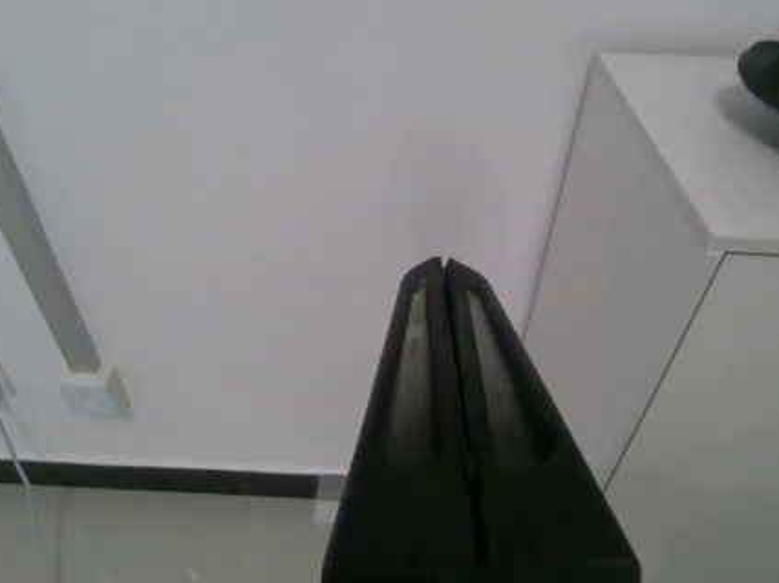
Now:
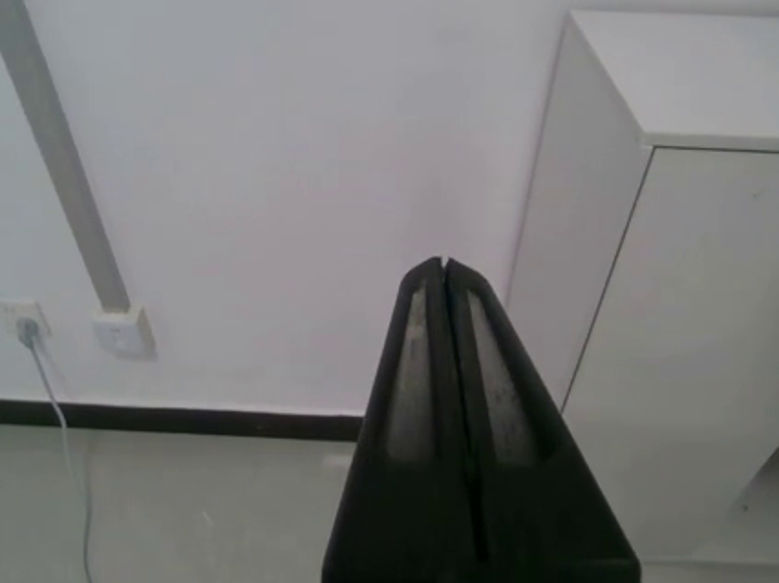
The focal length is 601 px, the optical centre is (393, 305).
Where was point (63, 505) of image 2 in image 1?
[28, 575]
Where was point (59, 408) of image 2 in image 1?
[20, 466]
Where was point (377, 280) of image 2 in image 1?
[373, 339]
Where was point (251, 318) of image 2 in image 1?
[233, 377]
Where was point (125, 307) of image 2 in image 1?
[94, 367]
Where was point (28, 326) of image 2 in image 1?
out of view
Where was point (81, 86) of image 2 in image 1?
[32, 134]
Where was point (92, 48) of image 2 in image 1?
[43, 92]
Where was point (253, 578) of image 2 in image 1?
out of view
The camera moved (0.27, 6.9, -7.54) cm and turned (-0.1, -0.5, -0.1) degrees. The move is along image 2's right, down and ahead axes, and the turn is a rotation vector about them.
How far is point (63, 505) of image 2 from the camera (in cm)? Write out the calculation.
In image 1: (28, 575)
Lens distortion: small
Corrected for the turn = (28, 575) rotated by (0.1, 0.5, 0.1) degrees = (35, 572)
Disparity in y = 572 - 505 = 67 px
Pixels from centre = 572 - 305 = 267 px
Depth = (focal length * move down - pixels from centre * move ahead) / disparity = (601 * 6.9 - 267 * (-7.54)) / 67 = (4146.9 - (-2013.18)) / 67 = 6160.08 / 67 = 91.9 cm
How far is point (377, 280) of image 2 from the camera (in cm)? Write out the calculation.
In image 1: (373, 339)
Lens distortion: small
Corrected for the turn = (373, 339) rotated by (0.1, 0.5, 0.1) degrees = (378, 338)
Disparity in y = 338 - 280 = 58 px
Pixels from centre = 338 - 305 = 33 px
Depth = (focal length * move down - pixels from centre * move ahead) / disparity = (601 * 6.9 - 33 * (-7.54)) / 58 = (4146.9 - (-248.82)) / 58 = 4395.72 / 58 = 75.8 cm
